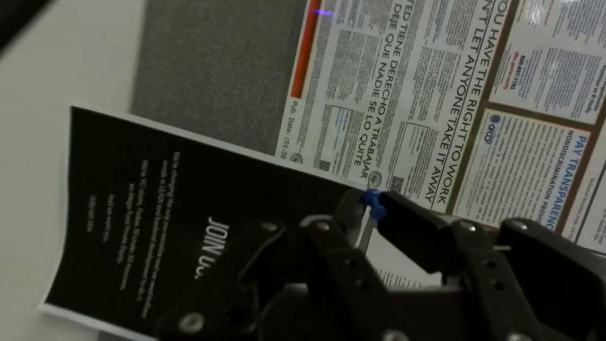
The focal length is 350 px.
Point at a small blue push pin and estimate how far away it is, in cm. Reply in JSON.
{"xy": [371, 197], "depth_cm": 16.5}
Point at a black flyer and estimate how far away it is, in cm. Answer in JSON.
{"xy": [169, 188], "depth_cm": 31.5}
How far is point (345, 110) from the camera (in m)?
0.293
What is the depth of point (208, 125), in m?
0.315
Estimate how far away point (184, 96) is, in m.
0.314
